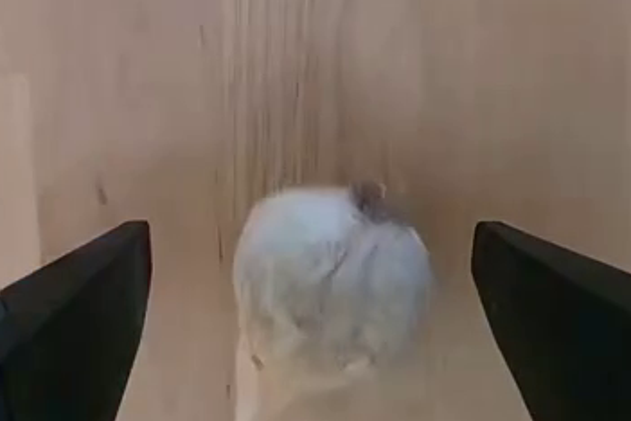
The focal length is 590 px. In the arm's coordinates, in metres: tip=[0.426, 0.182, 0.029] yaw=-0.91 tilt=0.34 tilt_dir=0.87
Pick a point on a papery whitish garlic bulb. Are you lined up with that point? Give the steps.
Papery whitish garlic bulb: pixel (331, 261)
Spot straight below the gripper: (321, 254)
Offset right in the picture ~ 0.001 m
Offset up in the picture ~ 0.000 m
Picture right, in the arm's axes = (cos(yaw), sin(yaw)) = (cos(-0.91), sin(-0.91)) = (0.614, -0.790)
Picture up, in the arm's axes = (-sin(yaw), cos(yaw)) = (0.790, 0.614)
Move = offset right * picture right + offset up * picture up = 0.001 * (0.614, -0.790) + 0.000 * (0.790, 0.614) = (0.001, -0.001) m
Target = tip + move = (0.426, 0.182) + (0.001, -0.001) = (0.427, 0.181) m
Length of the move = sqrt(0.001**2 + (-0.001)**2) = 0.001 m
Lined up (within 0.02 m)? 0.001 < 0.02, so yes
